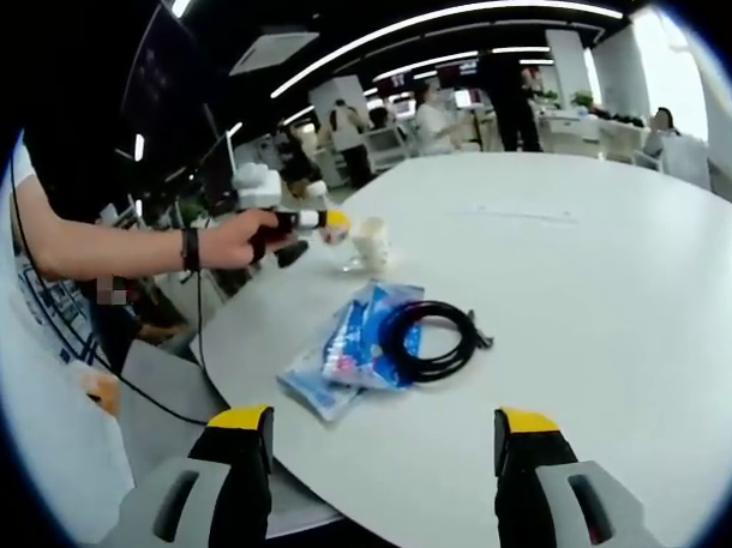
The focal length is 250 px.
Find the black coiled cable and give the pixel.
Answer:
[426,339]

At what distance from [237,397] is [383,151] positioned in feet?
9.13

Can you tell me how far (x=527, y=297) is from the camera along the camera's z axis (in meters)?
0.29

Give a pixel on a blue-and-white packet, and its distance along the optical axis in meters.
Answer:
(346, 349), 0.306 meters

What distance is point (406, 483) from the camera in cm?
17.1

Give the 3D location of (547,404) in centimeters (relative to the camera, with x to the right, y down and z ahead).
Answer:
(17.5, 12.4, 17.5)

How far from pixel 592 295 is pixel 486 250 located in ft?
0.65

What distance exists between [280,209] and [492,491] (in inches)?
16.62

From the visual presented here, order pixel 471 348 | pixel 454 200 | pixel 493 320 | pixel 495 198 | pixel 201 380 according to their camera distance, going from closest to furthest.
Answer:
pixel 471 348
pixel 493 320
pixel 201 380
pixel 495 198
pixel 454 200

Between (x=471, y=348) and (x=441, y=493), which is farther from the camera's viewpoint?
(x=471, y=348)

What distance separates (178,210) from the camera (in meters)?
1.09

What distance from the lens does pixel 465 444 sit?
0.18m

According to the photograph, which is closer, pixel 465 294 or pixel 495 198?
pixel 465 294

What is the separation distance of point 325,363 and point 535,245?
38.1 centimetres

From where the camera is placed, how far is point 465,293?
34.0 centimetres

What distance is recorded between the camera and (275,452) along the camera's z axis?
0.23 m

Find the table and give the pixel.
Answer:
(604, 301)

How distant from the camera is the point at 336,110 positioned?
111.55 inches

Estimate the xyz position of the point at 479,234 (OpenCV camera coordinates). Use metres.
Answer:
(0.212, -0.077, 0.443)

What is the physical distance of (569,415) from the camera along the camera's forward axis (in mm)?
154
